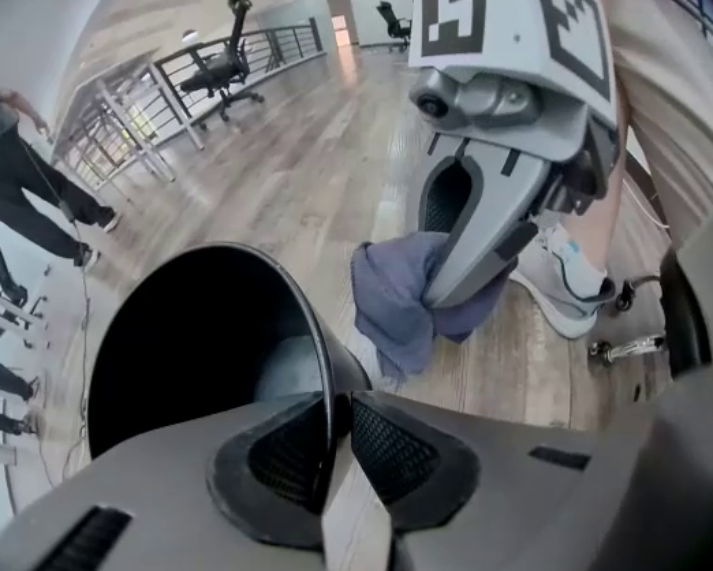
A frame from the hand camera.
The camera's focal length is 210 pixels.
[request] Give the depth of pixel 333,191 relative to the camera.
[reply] Roughly 52.8 centimetres from the viewpoint.
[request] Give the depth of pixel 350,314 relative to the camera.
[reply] Roughly 35.5 centimetres from the viewpoint.
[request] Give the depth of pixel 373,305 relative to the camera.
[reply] Roughly 14.4 centimetres from the viewpoint.
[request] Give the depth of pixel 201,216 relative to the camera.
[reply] Roughly 59.8 centimetres from the viewpoint.
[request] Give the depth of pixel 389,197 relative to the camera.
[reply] Roughly 49.0 centimetres from the viewpoint.
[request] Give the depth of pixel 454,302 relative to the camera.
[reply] Roughly 12.4 centimetres from the viewpoint.
